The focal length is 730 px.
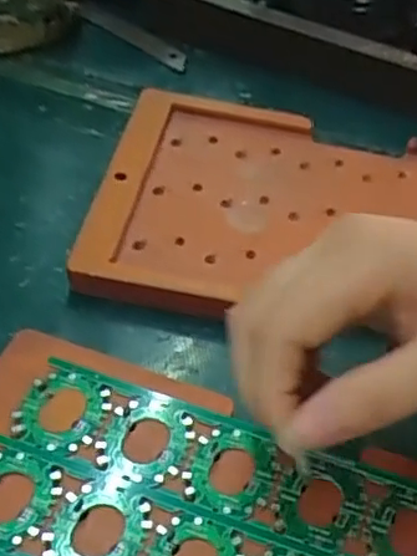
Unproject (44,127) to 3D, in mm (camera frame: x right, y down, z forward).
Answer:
(-86, -78, 412)

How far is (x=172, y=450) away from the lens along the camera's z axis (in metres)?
0.266

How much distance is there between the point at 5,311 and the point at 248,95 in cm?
20.5

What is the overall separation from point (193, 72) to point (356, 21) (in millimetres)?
118

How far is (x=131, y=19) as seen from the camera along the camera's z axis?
0.480 metres

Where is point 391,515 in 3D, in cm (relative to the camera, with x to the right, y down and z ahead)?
(6.6, 8.6, 25.1)

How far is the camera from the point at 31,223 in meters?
0.366

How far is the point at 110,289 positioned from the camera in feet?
1.087

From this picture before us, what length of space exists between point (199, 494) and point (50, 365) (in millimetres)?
81

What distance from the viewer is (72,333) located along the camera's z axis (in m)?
0.326

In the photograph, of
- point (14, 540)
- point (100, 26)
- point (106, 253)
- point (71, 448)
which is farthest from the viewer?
point (100, 26)

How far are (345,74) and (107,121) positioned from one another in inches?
5.52

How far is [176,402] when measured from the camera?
0.923 ft

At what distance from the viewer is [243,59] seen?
1.522ft

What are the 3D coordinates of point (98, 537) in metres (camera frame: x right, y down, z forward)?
(-0.038, 0.089, 0.243)

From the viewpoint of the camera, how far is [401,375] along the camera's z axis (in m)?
0.212

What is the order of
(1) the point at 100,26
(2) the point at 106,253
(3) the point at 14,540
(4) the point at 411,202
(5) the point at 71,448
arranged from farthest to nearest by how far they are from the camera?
(1) the point at 100,26, (4) the point at 411,202, (2) the point at 106,253, (5) the point at 71,448, (3) the point at 14,540

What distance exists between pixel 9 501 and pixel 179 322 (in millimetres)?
118

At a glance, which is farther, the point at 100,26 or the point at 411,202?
the point at 100,26

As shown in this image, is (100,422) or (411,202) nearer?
(100,422)

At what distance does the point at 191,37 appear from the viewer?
471 mm

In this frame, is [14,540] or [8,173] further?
[8,173]

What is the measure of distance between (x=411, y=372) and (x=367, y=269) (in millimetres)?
33
